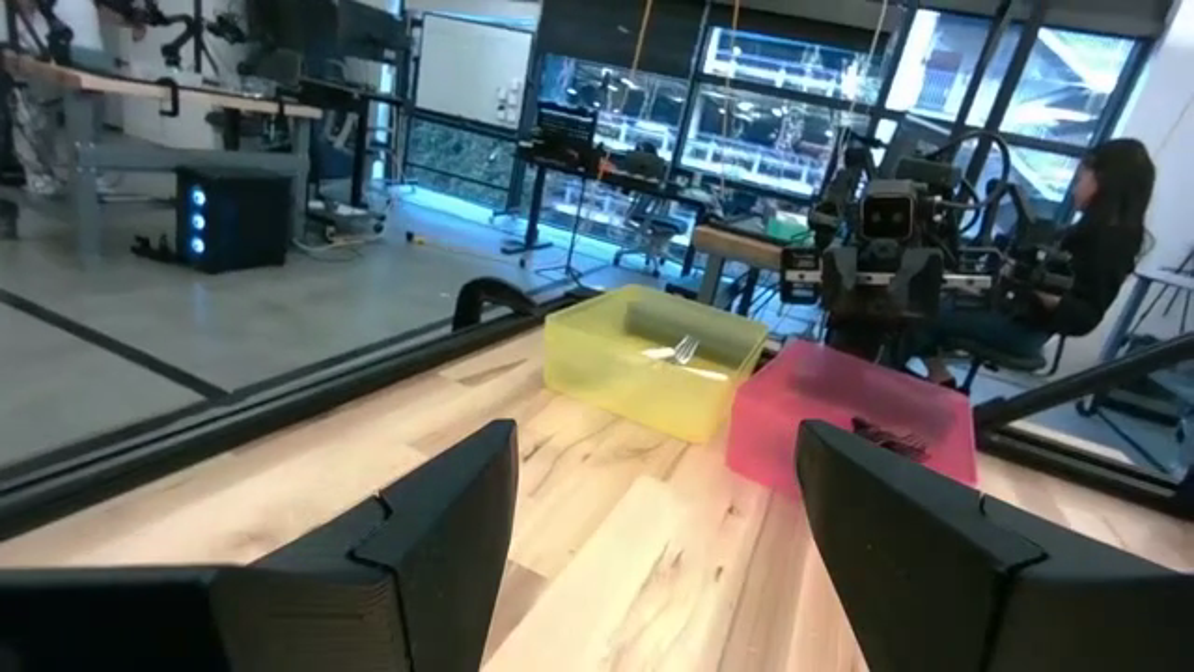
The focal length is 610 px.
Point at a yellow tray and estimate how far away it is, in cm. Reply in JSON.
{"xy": [627, 391], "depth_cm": 55.3}
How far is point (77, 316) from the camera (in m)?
2.230
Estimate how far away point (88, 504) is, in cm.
31.7
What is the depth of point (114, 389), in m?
1.858
